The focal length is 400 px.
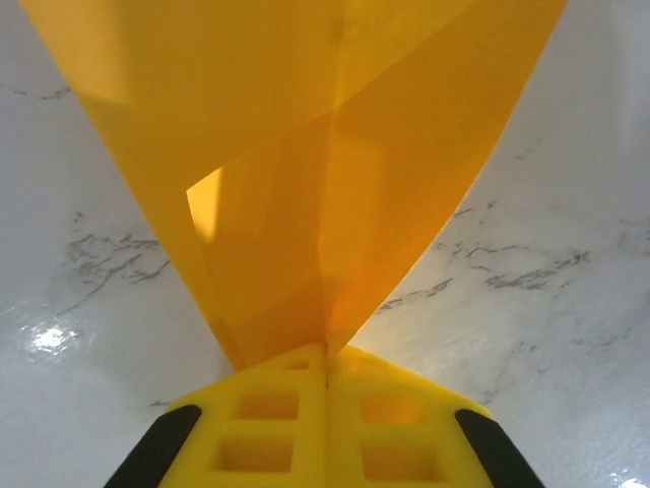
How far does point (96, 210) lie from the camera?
0.277ft

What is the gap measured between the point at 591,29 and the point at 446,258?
6.9 cm

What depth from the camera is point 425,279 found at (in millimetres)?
97

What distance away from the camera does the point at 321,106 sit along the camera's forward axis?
91mm

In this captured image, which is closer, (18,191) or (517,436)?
(18,191)

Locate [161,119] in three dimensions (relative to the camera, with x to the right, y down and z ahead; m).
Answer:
(-0.035, -0.027, 0.086)

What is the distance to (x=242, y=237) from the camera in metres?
0.091

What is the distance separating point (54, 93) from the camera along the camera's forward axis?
0.082 metres

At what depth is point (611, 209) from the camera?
10.4cm

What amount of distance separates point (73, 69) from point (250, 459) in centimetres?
8.3

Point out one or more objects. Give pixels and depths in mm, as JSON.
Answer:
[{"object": "sheet", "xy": [306, 153], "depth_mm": 92}]

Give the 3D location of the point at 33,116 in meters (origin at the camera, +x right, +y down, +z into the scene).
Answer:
(-0.060, -0.026, 0.081)

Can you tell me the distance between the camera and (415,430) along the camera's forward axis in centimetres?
5.8

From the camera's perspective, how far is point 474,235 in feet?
0.323

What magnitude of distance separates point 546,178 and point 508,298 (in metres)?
0.032

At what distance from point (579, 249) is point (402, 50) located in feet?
0.225
